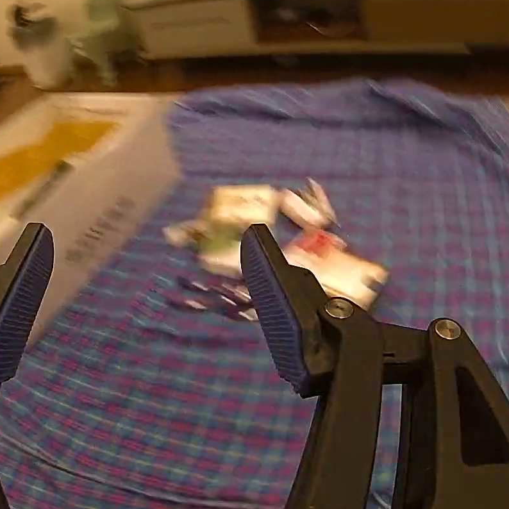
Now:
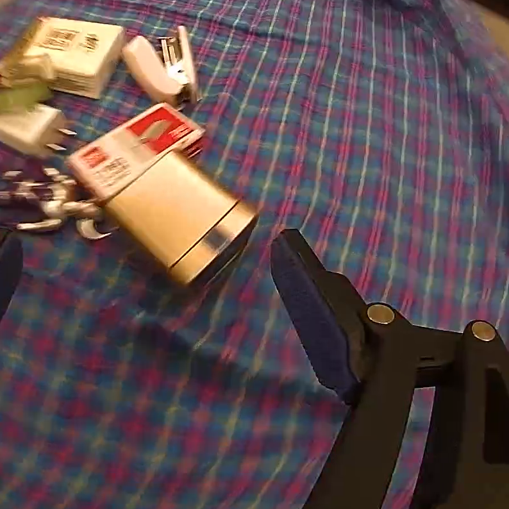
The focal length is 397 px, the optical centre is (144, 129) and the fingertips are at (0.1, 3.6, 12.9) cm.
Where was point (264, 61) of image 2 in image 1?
[370, 194]
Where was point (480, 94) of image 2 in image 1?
out of view
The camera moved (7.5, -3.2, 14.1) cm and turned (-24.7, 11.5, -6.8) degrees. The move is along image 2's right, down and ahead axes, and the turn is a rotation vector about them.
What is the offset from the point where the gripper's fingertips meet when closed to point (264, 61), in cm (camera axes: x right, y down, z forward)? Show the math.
Same point in image 1: (370, 194)
Lens distortion: too large to triangulate
Depth by eye ≈ 27.5 cm
Right of the camera ≈ 8.7 cm
Down from the camera ≈ -5.0 cm
Offset = (right, down, depth) - fingertips = (8.7, -5.0, 27.5) - (0.1, 3.6, 12.9) = (8.6, -8.6, 14.6) cm
If I closed now, would that point be between the fingertips? no
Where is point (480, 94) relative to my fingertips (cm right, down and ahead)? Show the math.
Same point in image 1: out of view, so can't triangulate
Depth by eye ≈ 21.4 cm
Right of the camera ≈ 25.0 cm
Down from the camera ≈ -2.6 cm
Offset = (right, down, depth) - fingertips = (25.0, -2.6, 21.4) - (0.1, 3.6, 12.9) = (24.9, -6.2, 8.5) cm
If I closed now, would that point be between the fingertips? no
